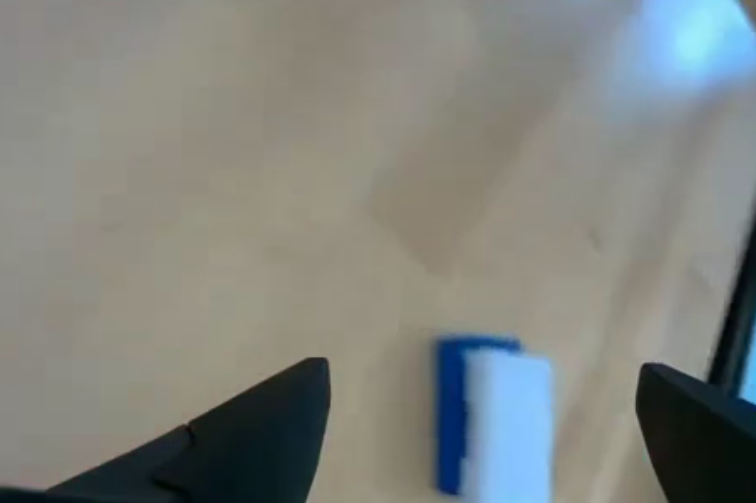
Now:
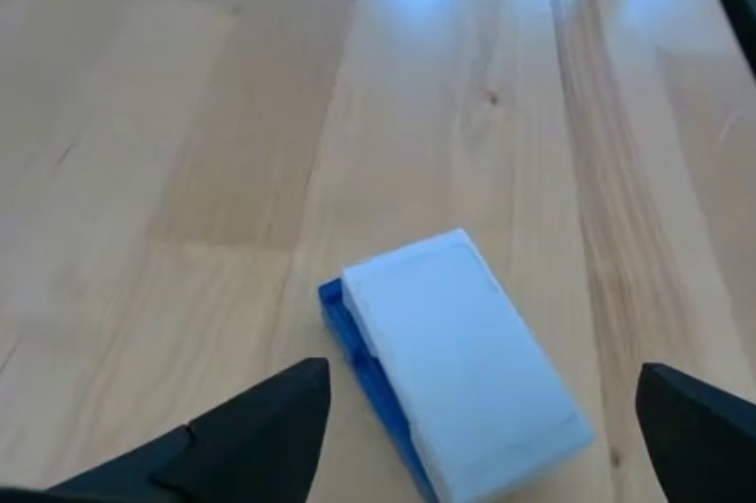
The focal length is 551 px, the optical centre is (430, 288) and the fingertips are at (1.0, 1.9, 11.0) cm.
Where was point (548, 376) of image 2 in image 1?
[545, 480]
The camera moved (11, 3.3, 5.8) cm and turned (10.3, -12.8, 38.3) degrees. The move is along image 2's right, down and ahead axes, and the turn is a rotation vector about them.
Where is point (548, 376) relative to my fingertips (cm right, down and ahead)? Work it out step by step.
Same point in image 1: (545, 480)
Lens distortion: small
Corrected for the turn = (545, 480) rotated by (-10.3, 12.8, -38.3) degrees = (837, 437)
Shift in x = 837 − 548 = 289 px
Pixels from centre = 837 − 430 = 407 px
Depth = (focal length × move right − pixels from centre × move ahead) / shift = (551 × 11 − 407 × 5.8) / 289 = (6061 − 2360.6) / 289 = 3700.4 / 289 = 12.8 cm
Right of the camera = (x − centre x) × depth / focal length = (548 − 430) × 12.8 / 551 = 2.7 cm
Down from the camera = (y − centre y) × depth / focal length = (376 − 288) × 12.8 / 551 = 2.0 cm
Offset = (right, down, depth) − fingertips = (2.7, 2.0, 12.8) − (1.0, 1.9, 11.0) = (1.7, 0.1, 1.8) cm
Would closing now pinch that exact spot? no
